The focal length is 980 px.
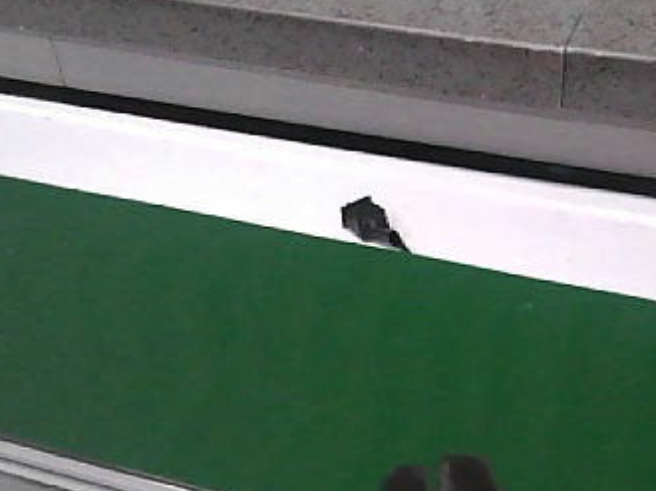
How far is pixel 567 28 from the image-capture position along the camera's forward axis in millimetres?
551

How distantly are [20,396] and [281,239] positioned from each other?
0.436 feet

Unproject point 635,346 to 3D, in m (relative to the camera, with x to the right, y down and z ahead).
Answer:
(0.124, 0.041, 0.385)

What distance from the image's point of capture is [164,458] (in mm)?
365

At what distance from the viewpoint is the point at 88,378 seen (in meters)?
0.401

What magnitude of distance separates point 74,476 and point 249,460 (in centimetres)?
6.7

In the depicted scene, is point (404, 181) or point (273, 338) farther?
point (404, 181)

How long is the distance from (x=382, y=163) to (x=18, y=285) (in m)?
0.259

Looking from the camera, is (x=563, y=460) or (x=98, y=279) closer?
(x=563, y=460)

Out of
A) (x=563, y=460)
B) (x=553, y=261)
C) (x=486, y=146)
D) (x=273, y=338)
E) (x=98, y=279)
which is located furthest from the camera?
(x=486, y=146)

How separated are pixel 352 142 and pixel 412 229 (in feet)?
0.320

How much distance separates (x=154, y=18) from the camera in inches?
25.19

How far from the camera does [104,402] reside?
390 millimetres

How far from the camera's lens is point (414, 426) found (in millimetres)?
365

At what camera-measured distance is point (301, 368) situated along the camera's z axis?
395mm

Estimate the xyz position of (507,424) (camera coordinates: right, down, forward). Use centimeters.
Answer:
(6.7, 6.7, 36.1)

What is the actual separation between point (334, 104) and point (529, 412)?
0.318 metres

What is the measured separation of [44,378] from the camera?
0.404 m

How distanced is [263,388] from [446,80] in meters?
0.260

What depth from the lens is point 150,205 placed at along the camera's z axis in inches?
19.42

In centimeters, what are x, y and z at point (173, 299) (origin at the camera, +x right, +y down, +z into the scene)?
(-6.7, 2.4, 43.6)

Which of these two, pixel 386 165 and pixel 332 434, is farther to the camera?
pixel 386 165

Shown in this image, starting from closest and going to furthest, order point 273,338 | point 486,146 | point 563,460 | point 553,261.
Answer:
point 563,460 < point 273,338 < point 553,261 < point 486,146
